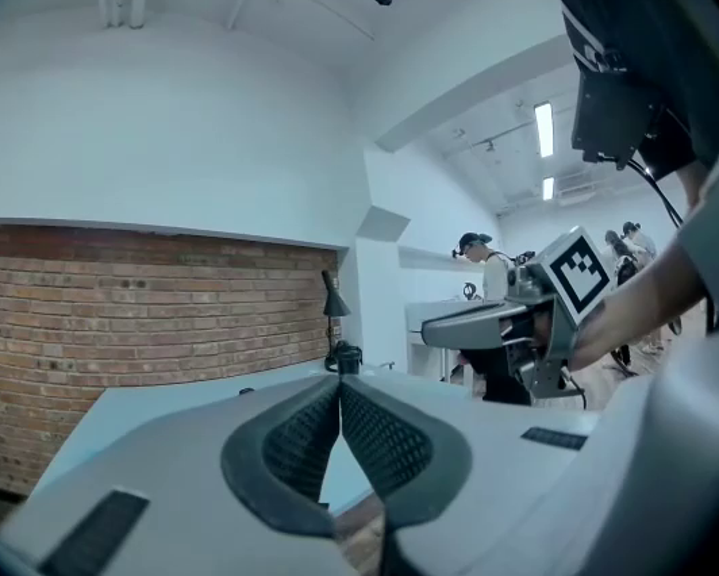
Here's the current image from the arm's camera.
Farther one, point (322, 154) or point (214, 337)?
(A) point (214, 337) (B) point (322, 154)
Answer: B
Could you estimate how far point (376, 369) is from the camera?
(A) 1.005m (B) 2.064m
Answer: A
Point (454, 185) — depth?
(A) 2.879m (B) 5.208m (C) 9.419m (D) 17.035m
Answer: A
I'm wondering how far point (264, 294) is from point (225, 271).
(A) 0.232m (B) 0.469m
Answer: A
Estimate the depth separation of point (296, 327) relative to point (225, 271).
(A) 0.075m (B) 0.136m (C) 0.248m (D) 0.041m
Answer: C
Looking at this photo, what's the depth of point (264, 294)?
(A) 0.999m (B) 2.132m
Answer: A
